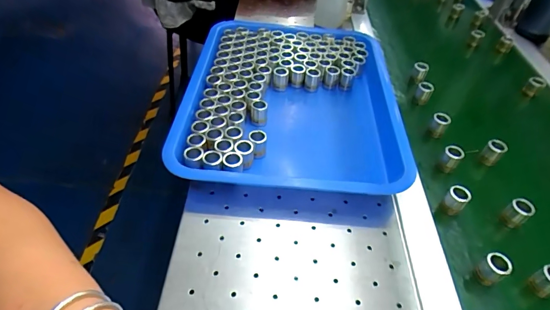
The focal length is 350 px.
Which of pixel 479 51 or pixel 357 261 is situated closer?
pixel 357 261

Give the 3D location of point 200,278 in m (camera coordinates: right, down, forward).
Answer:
(-0.073, 0.121, 0.345)

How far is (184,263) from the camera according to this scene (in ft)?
1.163

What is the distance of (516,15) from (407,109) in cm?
46.0

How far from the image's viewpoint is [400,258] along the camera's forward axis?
1.207ft

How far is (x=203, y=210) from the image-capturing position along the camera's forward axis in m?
0.419

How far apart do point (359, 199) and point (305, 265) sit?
112 mm

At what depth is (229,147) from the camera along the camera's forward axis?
0.422m

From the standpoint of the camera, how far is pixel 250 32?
60.6 centimetres

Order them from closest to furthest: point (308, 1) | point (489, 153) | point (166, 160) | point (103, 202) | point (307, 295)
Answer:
point (307, 295) < point (166, 160) < point (489, 153) < point (308, 1) < point (103, 202)

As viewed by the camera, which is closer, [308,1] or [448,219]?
[448,219]

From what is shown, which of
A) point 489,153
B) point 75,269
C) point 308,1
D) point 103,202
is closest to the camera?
point 75,269

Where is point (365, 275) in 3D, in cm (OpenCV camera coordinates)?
(9.1, 12.1, 35.4)

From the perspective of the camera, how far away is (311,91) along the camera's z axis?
55.4 centimetres

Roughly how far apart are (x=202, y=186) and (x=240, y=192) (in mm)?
47

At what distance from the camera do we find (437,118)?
0.504m

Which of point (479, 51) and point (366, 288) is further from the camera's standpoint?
point (479, 51)

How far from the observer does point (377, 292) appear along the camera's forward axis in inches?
13.55

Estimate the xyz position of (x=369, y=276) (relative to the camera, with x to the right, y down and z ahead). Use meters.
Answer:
(0.095, 0.122, 0.354)

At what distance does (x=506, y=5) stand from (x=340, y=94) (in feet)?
1.657

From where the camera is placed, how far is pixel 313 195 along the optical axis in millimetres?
421

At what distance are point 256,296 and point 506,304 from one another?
25.2 cm

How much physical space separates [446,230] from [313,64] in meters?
0.305
